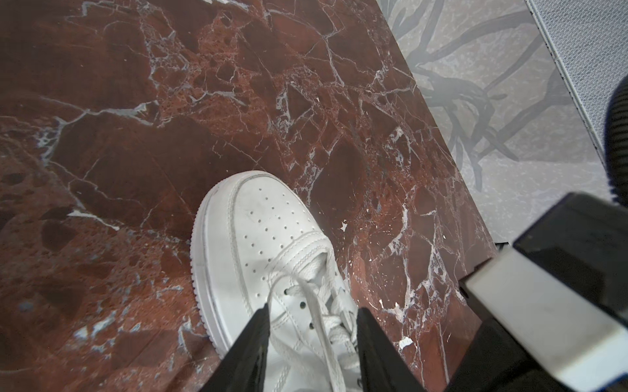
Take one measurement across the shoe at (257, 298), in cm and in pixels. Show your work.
Actual size ≈ 10.2 cm
Opposite edges: (203, 320), (337, 266)
Apparent size = √((337 − 203)² + (320 − 266)²) = 144 px
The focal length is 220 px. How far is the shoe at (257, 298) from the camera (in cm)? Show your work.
Distance = focal length × actual size / apparent size = 220 × 10.2 / 144 = 15.6 cm
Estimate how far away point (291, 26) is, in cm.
31.5
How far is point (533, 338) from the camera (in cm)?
6.3
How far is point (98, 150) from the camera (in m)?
0.16
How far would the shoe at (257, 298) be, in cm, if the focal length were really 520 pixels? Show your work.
Distance = focal length × actual size / apparent size = 520 × 10.2 / 144 = 36.8 cm
